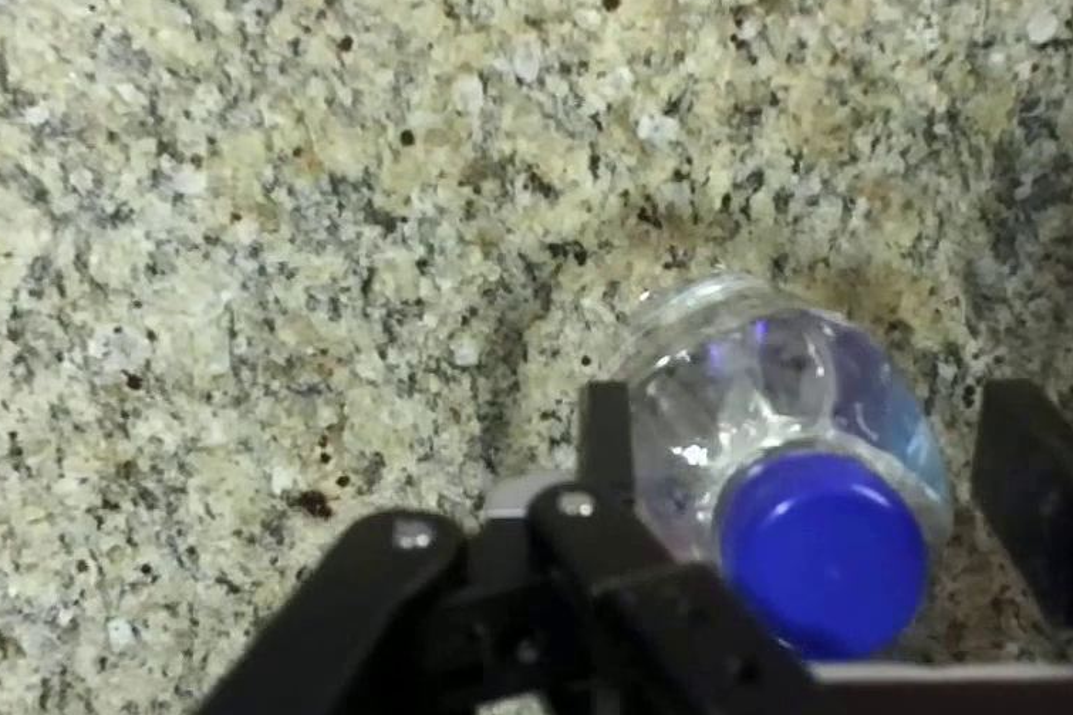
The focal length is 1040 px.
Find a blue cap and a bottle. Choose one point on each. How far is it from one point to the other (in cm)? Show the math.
Blue cap: at (825, 547), depth ≈ 15.1 cm
Bottle: at (786, 455), depth ≈ 16.1 cm
Offset across the image ≈ 1.3 cm
Depth offset = 16.1 − 15.1 = 1.0 cm
Straight-line distance = √(offset across the image² + depth offset²) = √(1.3² + 1.0²) = 1.6 cm
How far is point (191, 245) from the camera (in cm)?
31.9
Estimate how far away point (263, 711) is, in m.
0.089
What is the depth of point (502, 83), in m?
0.316
